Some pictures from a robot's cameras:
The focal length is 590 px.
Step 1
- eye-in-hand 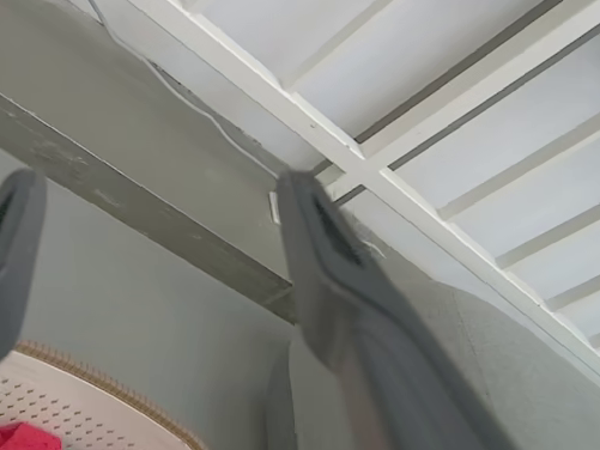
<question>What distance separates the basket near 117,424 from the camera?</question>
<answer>Close to 50.4 centimeters.</answer>
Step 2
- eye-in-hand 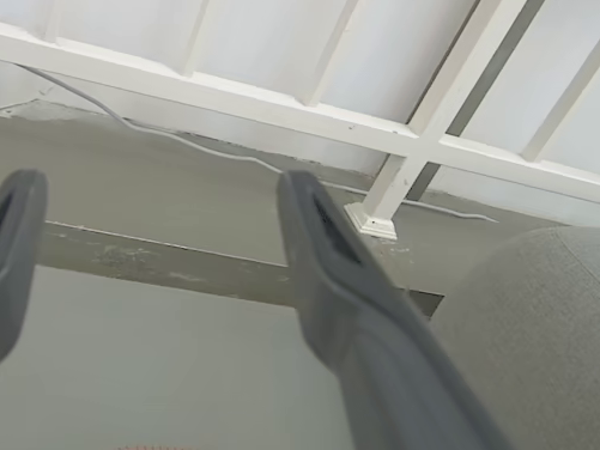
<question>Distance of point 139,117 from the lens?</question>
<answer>It's 97.7 centimeters away.</answer>
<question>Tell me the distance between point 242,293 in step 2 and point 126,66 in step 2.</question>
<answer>Roughly 35.2 centimeters in a straight line.</answer>
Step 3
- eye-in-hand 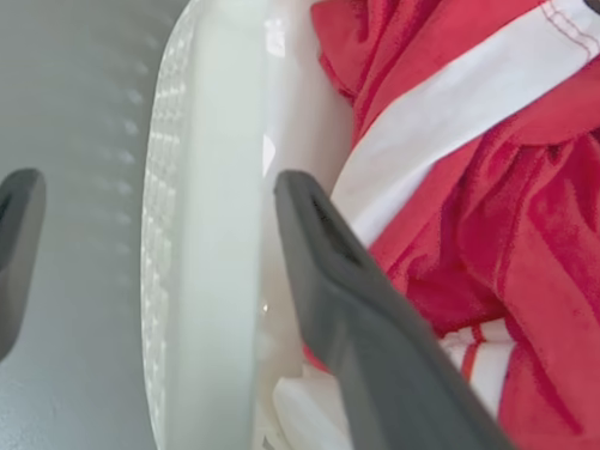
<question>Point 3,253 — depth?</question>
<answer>Roughly 8.1 centimeters from the viewpoint.</answer>
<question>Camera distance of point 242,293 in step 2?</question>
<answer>Point 242,293 in step 2 sits about 84.0 centimeters away.</answer>
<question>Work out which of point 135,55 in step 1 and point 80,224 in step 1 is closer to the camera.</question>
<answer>Should be point 80,224 in step 1.</answer>
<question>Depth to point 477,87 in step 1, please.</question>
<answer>Roughly 89.5 centimeters from the viewpoint.</answer>
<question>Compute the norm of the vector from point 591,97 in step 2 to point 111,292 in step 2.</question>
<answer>Roughly 89.6 centimeters.</answer>
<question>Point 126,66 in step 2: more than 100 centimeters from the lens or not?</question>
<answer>nope</answer>
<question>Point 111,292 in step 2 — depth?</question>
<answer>Its depth is about 73.7 centimeters.</answer>
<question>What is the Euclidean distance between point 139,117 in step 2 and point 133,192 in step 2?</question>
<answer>They're about 21.7 centimeters apart.</answer>
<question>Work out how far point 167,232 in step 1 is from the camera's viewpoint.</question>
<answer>81.9 centimeters from the camera.</answer>
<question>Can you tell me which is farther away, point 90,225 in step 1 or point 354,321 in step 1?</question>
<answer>The farther one is point 90,225 in step 1.</answer>
